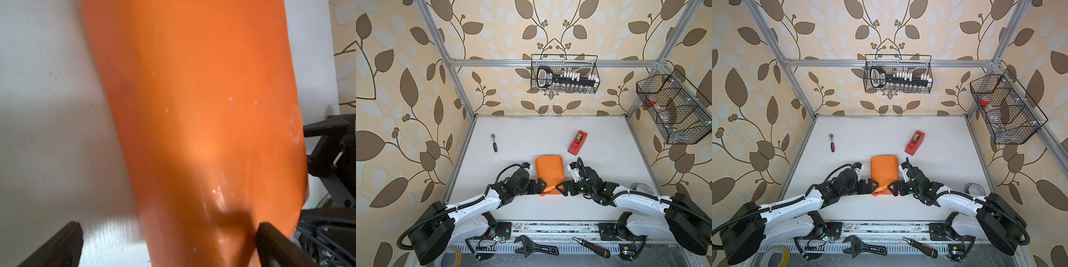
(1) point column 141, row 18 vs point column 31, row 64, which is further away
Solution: point column 31, row 64
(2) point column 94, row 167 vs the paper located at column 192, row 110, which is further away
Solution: point column 94, row 167
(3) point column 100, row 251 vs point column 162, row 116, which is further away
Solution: point column 100, row 251
